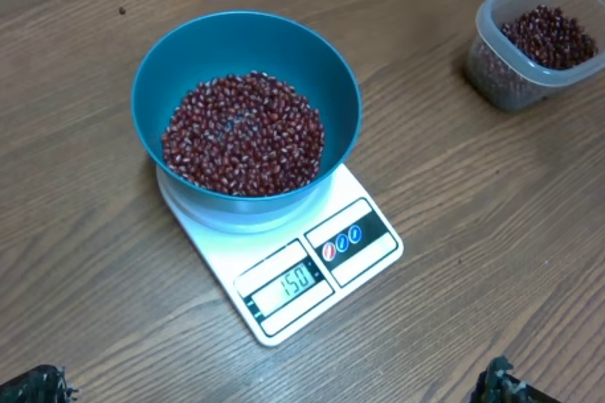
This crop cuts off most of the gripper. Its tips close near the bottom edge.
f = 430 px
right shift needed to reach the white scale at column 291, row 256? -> Yes
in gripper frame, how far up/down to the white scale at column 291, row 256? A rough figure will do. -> 0.10 m down
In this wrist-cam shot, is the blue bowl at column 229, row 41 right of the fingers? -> No
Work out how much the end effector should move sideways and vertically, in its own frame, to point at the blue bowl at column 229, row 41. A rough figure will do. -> 0.04 m left, then 0.06 m up
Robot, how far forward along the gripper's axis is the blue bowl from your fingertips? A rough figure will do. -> 0.32 m
